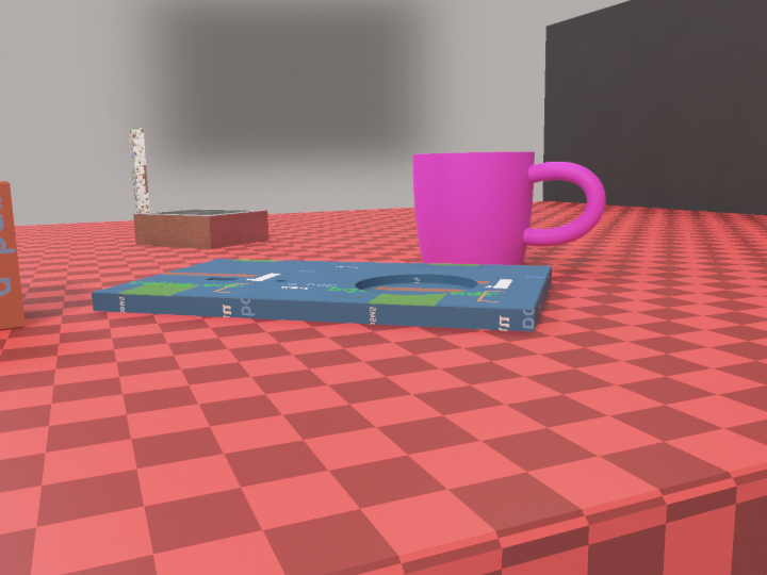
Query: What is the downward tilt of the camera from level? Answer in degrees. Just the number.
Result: 10
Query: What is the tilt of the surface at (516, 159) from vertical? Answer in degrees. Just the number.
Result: 0
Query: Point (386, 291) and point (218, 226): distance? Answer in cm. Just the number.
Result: 25
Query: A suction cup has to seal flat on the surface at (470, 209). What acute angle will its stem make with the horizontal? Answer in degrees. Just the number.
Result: 4
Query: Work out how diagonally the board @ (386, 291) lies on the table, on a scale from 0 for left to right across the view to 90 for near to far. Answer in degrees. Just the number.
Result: 16
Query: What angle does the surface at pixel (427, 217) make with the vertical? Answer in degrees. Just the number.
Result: 5
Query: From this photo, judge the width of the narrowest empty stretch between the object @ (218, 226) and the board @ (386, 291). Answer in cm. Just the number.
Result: 12
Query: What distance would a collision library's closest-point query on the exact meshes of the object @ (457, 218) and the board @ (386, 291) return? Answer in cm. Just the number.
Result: 4
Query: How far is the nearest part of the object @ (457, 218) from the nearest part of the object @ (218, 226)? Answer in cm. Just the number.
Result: 16
